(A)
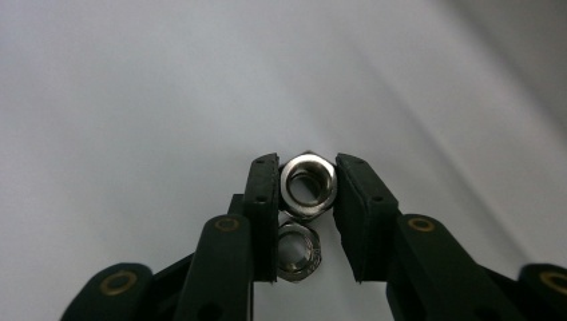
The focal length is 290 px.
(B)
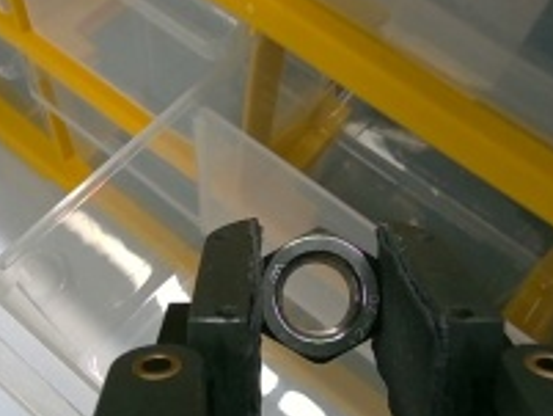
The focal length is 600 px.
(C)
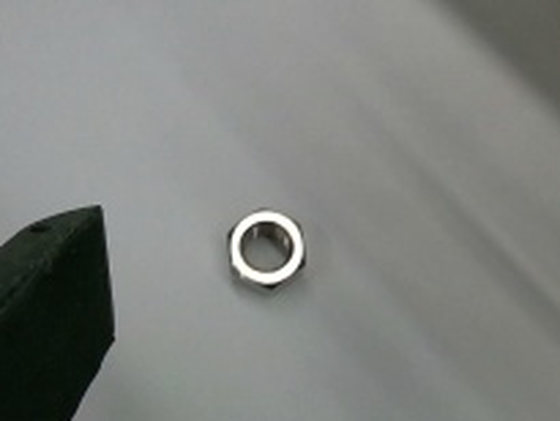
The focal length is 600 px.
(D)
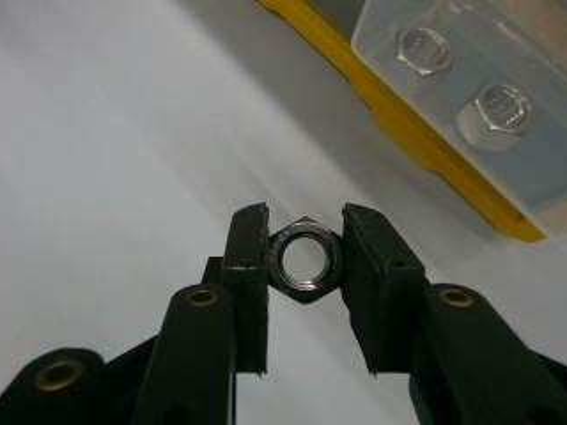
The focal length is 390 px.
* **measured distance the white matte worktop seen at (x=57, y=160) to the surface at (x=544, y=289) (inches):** 12.5
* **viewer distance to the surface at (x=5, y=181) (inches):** 8.6
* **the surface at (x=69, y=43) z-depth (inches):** 10.2
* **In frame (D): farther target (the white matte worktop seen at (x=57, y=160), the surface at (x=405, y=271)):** white matte worktop seen at (x=57, y=160)
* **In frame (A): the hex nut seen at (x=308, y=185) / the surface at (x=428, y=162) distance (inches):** 2.2
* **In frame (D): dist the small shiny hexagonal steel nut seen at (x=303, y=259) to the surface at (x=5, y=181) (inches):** 7.1
